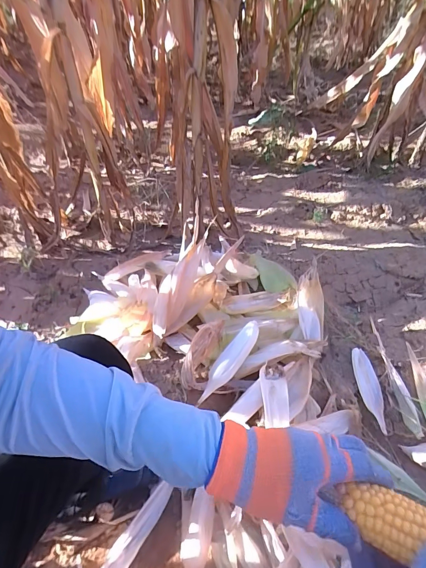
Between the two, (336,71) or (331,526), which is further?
(336,71)

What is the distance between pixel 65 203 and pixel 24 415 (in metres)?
1.126

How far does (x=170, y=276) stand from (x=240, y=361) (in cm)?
25.5

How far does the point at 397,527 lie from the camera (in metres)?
0.236

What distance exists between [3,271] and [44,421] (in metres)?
0.849

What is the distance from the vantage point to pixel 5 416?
0.275 m

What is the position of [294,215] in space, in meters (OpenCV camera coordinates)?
(0.319, -0.270, 1.272)

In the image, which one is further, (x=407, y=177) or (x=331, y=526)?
(x=407, y=177)

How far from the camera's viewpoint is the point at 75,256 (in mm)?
1059

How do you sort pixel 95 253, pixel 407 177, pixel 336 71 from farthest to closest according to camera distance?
pixel 336 71 → pixel 407 177 → pixel 95 253

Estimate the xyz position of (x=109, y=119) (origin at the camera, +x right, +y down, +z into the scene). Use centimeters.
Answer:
(-27.1, -42.9, 84.6)

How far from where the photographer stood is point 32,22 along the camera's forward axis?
0.640m

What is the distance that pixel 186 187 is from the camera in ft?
3.329

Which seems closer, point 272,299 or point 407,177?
point 272,299

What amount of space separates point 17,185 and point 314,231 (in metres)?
0.989

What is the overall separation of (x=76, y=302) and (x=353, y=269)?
883 mm

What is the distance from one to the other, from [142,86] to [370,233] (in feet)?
3.718

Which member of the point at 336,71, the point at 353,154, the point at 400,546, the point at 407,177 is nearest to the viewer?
the point at 400,546

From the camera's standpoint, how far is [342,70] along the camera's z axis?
6.218ft

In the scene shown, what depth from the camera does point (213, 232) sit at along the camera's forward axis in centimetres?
120.1

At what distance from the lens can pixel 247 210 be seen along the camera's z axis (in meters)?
1.279

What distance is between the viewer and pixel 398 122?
56.58 inches

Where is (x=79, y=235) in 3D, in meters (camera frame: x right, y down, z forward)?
(-0.469, -0.171, 1.145)
